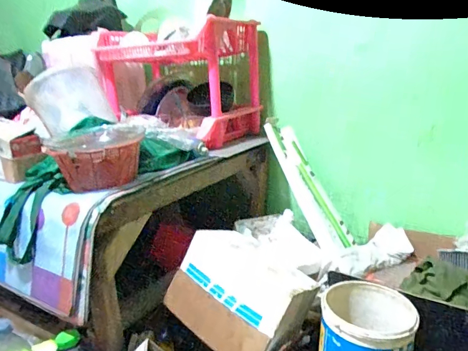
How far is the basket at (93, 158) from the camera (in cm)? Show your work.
Edge pixels: (45, 152), (144, 128)
True size ≈ 22.6 cm
Apparent size = sqrt((144 - 45)^2 + (152 - 128)^2) = 102 px
Focal length ≈ 380 px
Distance from the camera = focal length * true size / apparent size = 380 * 22.6 / 102 = 84.2 cm
